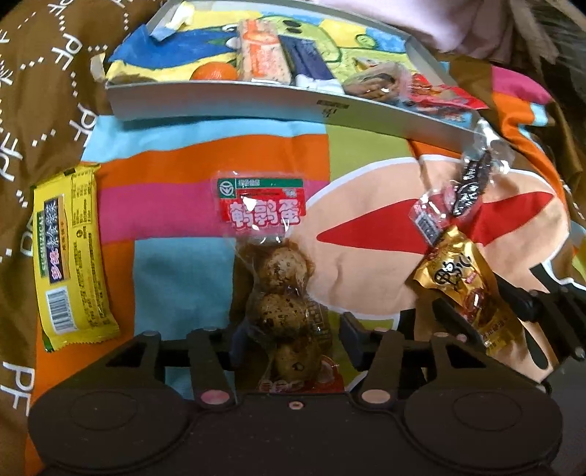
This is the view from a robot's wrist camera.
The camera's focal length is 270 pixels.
Question: Report the depth value at the surface at <493, 439>. Answer in cm. Number only.
Answer: 3.7

Question: How far is the surface at <497, 130> from where the picture was taken? Answer in cm. Number only.
Answer: 23.6

Question: Work out which of the surface at <489, 244> and the surface at <283, 205> is closer to the camera.
Answer: surface at <283, 205>

Question: Tell me how much more distant the surface at <132, 134> is than the surface at <411, 347>. Answer in cm. Number only.
Answer: 9.0

Question: How far is the surface at <276, 132> from where the picture was taken? Answer in cm. Number only.
Answer: 18.7

